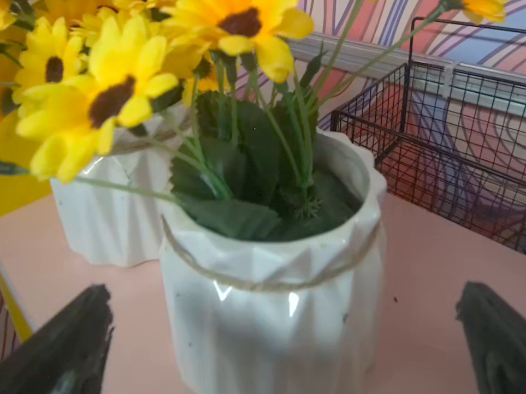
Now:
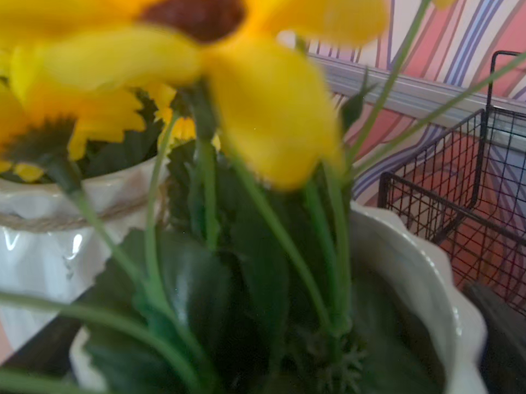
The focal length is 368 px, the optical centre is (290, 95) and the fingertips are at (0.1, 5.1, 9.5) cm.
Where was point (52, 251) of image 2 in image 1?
[116, 168]
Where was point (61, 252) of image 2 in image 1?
[123, 168]
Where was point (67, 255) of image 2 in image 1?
[127, 169]
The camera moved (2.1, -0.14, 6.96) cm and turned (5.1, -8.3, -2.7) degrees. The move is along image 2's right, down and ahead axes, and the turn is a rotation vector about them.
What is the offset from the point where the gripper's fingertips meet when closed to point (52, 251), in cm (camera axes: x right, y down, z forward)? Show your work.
In image 1: (116, 168)
Lens distortion: small
Corrected for the turn = (116, 168) rotated by (-5.1, 8.3, 2.7) degrees = (171, 191)
Disparity in x = 171 - 52 = 119 px
Pixels from centre = 171 - 290 = -119 px
Depth = (focal length · move right - pixels from centre · move ahead) / disparity = (368 · 2.1 - (-119) · 6.96) / 119 = (772.8 - (-828.24)) / 119 = 1601.04 / 119 = 13.5 cm
Right of the camera ≈ -8.8 cm
Down from the camera ≈ 5.3 cm
Offset = (right, down, depth) - fingertips = (-8.8, 5.3, 13.5) - (0.1, 5.1, 9.5) = (-8.9, 0.2, 4.0) cm
Between the fingers? no
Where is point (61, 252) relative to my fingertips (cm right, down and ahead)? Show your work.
In image 1: (123, 168)
Lens distortion: small
Corrected for the turn = (123, 168) rotated by (-5.1, 8.3, 2.7) degrees = (177, 191)
Disparity in x = 177 - 61 = 116 px
Pixels from centre = 177 - 290 = -113 px
Depth = (focal length · move right - pixels from centre · move ahead) / disparity = (368 · 2.1 - (-113) · 6.96) / 116 = (772.8 - (-786.48)) / 116 = 1559.28 / 116 = 13.4 cm
Right of the camera ≈ -8.3 cm
Down from the camera ≈ 5.3 cm
Offset = (right, down, depth) - fingertips = (-8.3, 5.3, 13.4) - (0.1, 5.1, 9.5) = (-8.4, 0.2, 3.9) cm
Between the fingers? no
